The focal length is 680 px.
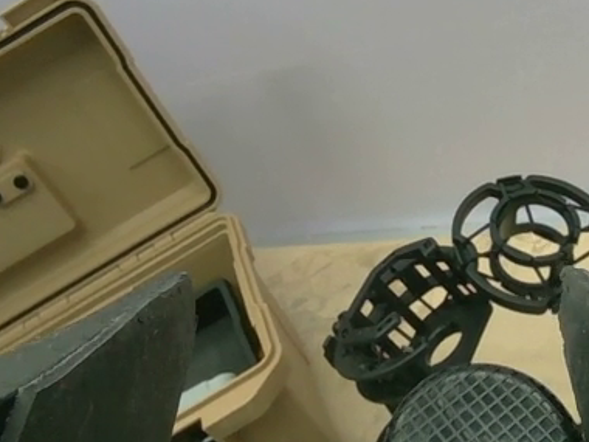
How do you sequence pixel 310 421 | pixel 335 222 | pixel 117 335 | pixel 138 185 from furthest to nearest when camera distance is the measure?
1. pixel 335 222
2. pixel 138 185
3. pixel 310 421
4. pixel 117 335

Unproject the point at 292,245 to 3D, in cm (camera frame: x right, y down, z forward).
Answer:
(0.0, 3.2, 89.7)

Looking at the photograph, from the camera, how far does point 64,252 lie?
0.700 meters

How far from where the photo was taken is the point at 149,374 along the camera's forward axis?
119 mm

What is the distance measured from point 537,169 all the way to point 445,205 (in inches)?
4.88

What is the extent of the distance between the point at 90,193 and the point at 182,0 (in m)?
0.221

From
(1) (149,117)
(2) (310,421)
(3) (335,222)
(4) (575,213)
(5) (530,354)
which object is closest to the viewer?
(4) (575,213)

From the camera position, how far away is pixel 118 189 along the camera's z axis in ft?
2.260

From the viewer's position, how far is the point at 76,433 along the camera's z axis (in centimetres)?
9.6

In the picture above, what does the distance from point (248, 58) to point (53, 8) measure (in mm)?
218

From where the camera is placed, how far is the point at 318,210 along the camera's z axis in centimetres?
86.8

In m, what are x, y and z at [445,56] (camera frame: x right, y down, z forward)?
(0.146, -0.158, 0.631)

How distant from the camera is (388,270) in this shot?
16.89 inches

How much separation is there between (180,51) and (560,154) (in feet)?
1.412

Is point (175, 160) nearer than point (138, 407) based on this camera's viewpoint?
No

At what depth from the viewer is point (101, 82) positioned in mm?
635

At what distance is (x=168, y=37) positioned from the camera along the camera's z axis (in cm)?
76.4

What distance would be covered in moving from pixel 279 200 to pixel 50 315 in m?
0.320

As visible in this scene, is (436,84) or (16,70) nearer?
(16,70)

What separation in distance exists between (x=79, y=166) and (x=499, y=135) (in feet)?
1.359

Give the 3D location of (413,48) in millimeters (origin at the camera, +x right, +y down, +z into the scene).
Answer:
(116, -167, 640)

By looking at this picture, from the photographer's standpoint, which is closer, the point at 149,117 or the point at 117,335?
the point at 117,335

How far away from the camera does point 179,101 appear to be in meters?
0.829
